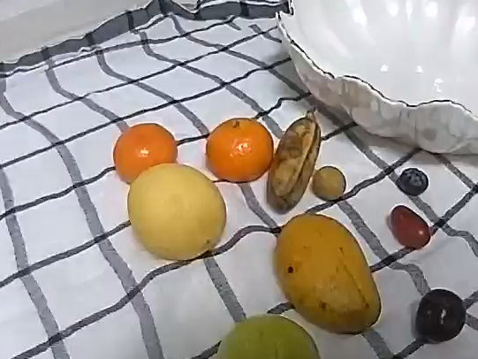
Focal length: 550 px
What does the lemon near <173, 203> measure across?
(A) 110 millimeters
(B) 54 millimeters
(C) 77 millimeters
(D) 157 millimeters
(B)
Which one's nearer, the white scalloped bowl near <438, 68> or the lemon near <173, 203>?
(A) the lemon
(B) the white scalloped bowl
(A)
